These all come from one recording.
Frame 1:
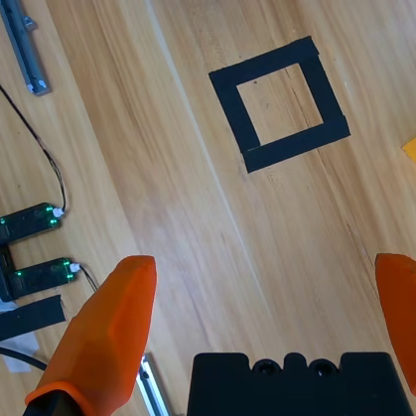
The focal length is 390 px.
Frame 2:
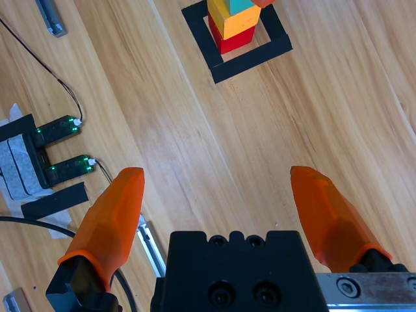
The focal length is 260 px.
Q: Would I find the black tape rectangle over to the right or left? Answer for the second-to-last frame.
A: Right
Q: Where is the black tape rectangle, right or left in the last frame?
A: Left
